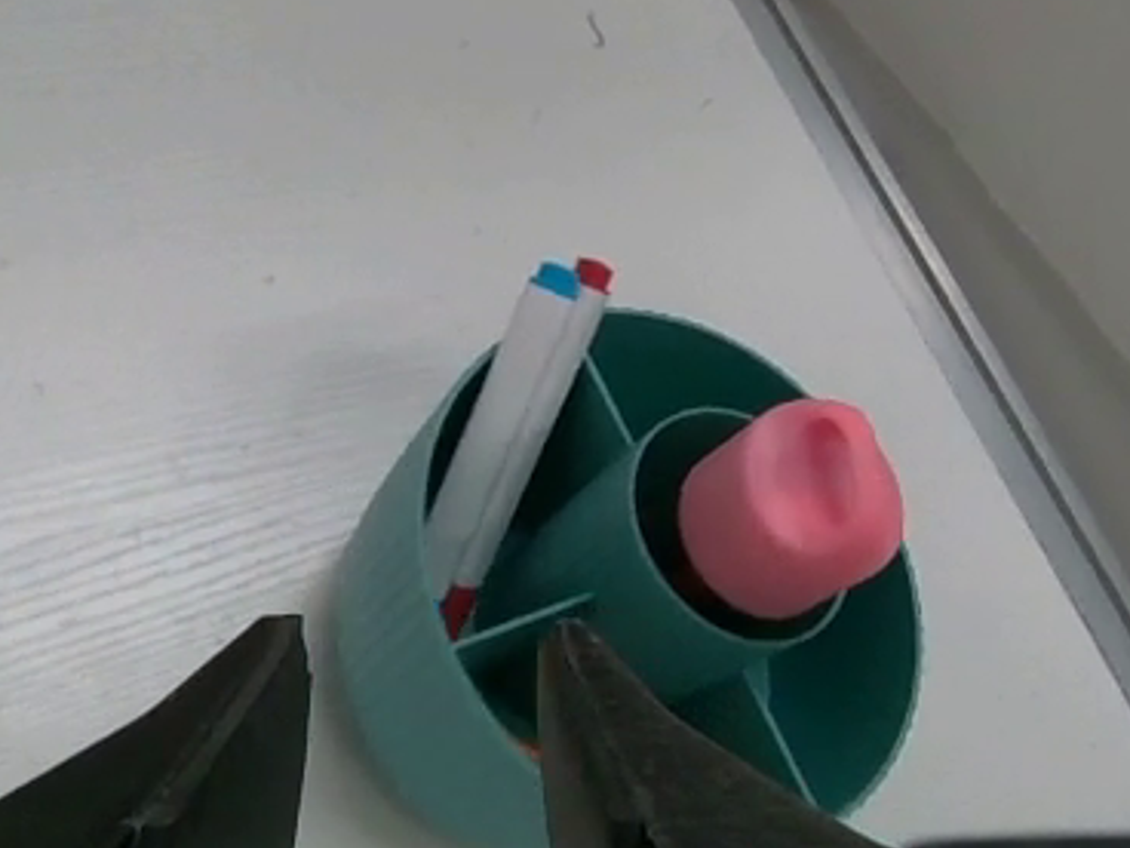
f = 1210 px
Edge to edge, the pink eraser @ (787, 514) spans 4.7 centimetres.
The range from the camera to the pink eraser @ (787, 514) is 25.1 centimetres.
